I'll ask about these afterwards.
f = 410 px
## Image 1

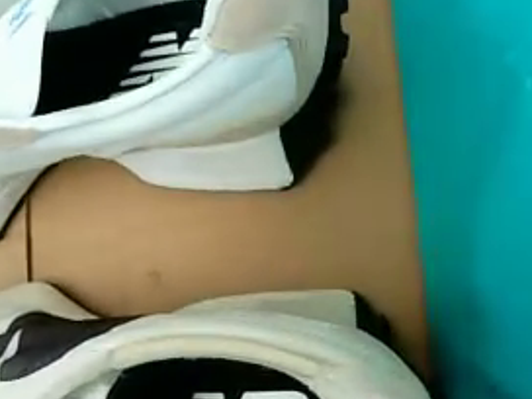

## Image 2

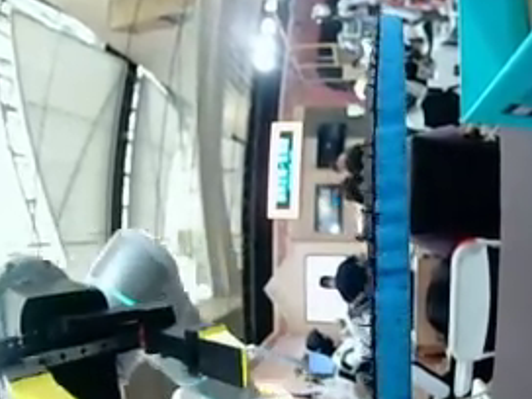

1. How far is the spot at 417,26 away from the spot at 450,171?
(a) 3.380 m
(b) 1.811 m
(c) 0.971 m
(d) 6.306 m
(a) 3.380 m
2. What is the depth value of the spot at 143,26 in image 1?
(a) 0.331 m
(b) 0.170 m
(b) 0.170 m
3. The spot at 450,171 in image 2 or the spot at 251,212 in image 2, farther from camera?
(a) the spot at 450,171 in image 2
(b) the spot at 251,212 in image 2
(b) the spot at 251,212 in image 2
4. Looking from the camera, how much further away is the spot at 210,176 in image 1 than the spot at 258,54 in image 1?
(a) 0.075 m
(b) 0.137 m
(a) 0.075 m
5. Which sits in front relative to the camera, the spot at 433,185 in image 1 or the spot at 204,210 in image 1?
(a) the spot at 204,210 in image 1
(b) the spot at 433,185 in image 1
(b) the spot at 433,185 in image 1
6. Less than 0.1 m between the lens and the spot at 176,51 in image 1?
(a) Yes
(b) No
(b) No
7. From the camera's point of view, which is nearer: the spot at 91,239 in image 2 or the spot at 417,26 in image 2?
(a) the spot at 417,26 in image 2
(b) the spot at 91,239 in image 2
(a) the spot at 417,26 in image 2
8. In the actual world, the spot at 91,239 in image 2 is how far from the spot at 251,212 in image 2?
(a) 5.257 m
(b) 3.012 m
(b) 3.012 m
